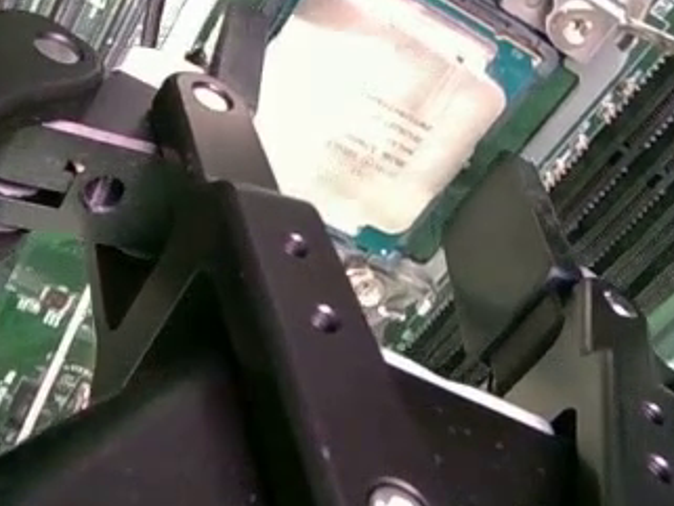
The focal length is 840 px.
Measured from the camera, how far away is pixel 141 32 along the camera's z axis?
15.0 centimetres

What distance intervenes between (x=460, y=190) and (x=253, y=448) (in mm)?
108

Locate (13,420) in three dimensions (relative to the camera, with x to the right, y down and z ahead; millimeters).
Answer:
(-84, 43, 218)

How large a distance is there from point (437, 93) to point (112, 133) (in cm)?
6.8

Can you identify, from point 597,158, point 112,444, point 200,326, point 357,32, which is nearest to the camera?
point 112,444

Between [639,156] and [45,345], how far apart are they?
0.142 meters

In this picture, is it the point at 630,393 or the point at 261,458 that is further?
the point at 630,393

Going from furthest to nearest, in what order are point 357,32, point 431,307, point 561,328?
point 431,307 → point 357,32 → point 561,328

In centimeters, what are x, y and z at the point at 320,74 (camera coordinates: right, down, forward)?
(-0.3, -3.3, 15.1)

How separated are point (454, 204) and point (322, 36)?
0.048 m

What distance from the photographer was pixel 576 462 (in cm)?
9.4

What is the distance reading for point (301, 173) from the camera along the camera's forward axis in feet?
0.534

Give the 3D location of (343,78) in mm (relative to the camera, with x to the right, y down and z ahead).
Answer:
(1, -32, 151)

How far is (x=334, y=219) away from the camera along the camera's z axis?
17.0 cm

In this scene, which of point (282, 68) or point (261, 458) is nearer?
point (261, 458)

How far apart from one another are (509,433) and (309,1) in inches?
3.32

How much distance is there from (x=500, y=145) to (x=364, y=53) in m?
0.036

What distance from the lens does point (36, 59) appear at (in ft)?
0.328

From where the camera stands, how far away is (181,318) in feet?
0.304

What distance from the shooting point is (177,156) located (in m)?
0.104

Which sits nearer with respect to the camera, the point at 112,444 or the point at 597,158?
the point at 112,444

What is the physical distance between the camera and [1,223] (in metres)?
0.108

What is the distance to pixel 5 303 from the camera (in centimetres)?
19.4
